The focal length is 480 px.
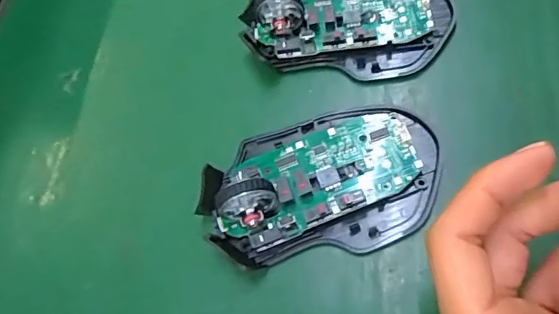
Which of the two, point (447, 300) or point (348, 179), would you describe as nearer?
point (447, 300)

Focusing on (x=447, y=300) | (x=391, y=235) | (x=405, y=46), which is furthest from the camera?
(x=405, y=46)

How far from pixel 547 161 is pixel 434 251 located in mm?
46

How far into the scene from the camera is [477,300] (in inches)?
5.33

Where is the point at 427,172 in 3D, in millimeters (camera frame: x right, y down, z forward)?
(74, 8, 229)

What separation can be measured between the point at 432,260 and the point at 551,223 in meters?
0.04

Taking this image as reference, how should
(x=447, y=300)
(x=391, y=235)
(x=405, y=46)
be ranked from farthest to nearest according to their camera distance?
(x=405, y=46)
(x=391, y=235)
(x=447, y=300)

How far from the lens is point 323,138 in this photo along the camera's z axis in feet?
0.79

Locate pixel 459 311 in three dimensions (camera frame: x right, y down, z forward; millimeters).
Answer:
(54, 46, 136)

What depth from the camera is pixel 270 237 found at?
0.713 ft

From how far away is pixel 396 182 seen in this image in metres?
0.22

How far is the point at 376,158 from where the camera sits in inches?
9.11

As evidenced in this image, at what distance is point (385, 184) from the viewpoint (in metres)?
0.22

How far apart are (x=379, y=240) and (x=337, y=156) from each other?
46 mm

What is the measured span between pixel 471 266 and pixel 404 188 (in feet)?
0.28

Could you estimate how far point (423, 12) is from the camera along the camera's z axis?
265mm

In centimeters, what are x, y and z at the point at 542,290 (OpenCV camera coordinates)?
(9.3, 4.7, 15.7)

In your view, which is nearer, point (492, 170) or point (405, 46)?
point (492, 170)

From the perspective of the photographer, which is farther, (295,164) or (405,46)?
(405,46)

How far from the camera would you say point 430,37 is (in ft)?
0.86

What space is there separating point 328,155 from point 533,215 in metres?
0.10

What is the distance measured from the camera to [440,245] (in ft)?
0.48

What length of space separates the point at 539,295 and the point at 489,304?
0.125 ft
